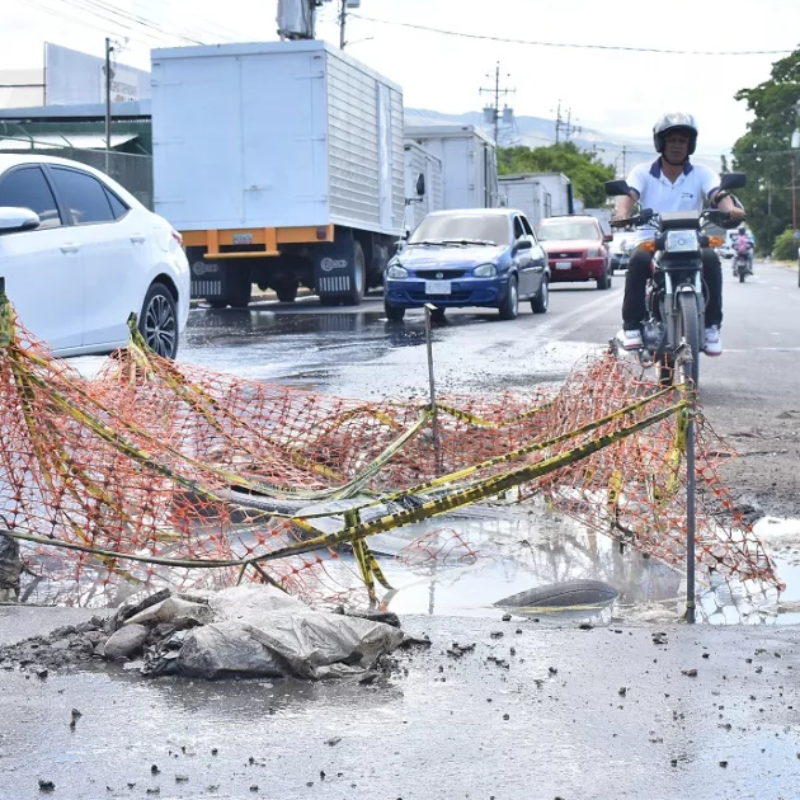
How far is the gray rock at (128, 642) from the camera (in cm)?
430.5
